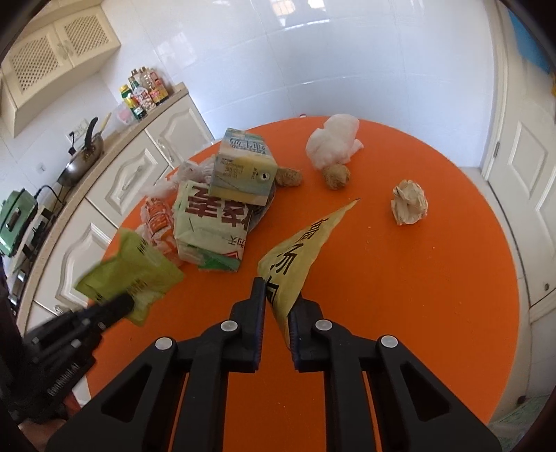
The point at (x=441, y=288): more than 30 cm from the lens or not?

no

